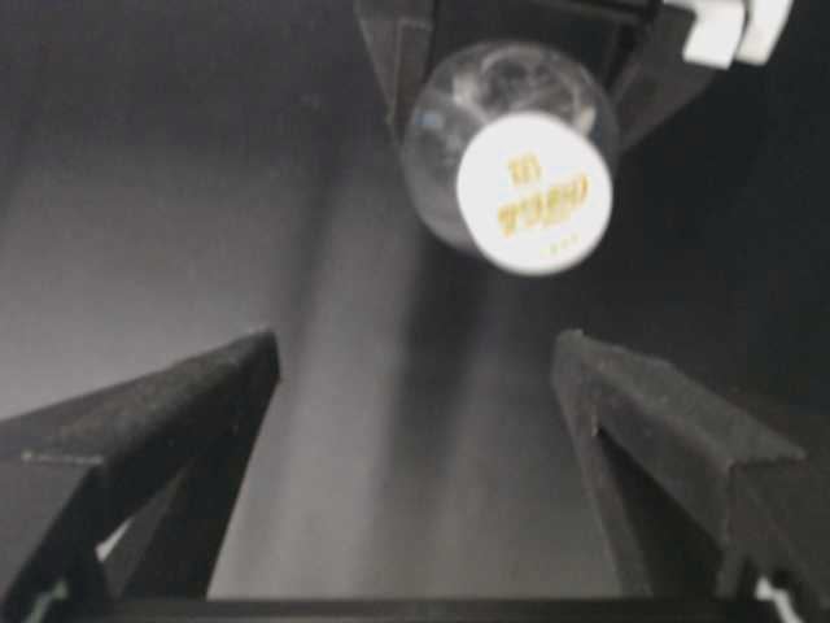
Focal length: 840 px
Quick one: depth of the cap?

It's roughly 0.180 m from the lens.

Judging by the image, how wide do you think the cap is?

0.032 m wide.

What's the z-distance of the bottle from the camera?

0.241 m, roughly.

